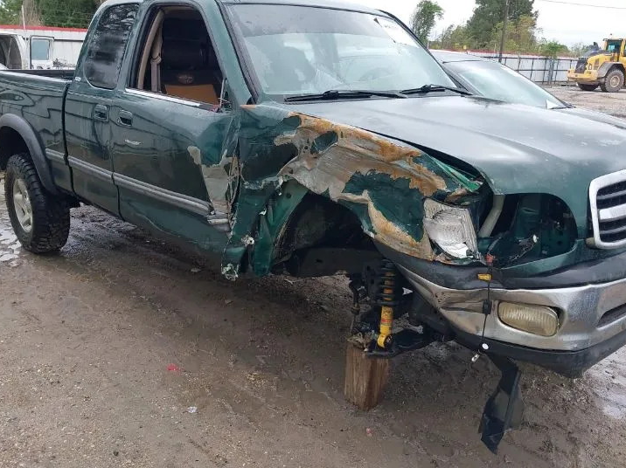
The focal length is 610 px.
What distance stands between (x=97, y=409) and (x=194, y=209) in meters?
1.15

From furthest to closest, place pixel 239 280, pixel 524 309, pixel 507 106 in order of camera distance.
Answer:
1. pixel 239 280
2. pixel 507 106
3. pixel 524 309

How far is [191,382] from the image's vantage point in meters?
3.34

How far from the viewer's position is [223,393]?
324 centimetres

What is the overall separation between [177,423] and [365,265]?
1.21 metres

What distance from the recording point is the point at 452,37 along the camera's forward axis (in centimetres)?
5560

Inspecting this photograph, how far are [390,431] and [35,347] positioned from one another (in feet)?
7.18

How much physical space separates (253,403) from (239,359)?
482 millimetres

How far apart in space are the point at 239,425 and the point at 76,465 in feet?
2.44

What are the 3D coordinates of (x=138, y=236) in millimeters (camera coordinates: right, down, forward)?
(-1668, 21, 5824)

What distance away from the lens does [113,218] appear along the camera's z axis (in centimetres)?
642

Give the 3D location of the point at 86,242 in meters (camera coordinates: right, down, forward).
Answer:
(-2.10, 0.08, 5.67)

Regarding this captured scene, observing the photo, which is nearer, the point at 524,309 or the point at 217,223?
the point at 524,309

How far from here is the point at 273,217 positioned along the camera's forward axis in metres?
2.89

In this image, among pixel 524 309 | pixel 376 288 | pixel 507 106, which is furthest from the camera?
pixel 507 106

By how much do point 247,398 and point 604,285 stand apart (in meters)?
1.84

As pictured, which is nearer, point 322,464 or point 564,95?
point 322,464

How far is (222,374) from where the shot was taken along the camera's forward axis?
343 centimetres

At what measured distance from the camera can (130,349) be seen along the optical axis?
12.1 feet

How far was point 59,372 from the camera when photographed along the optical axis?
342cm

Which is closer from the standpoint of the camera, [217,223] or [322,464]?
[322,464]

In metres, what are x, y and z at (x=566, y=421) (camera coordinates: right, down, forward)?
(1.29, 0.95, 3.09)

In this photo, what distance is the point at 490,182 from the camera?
2131mm
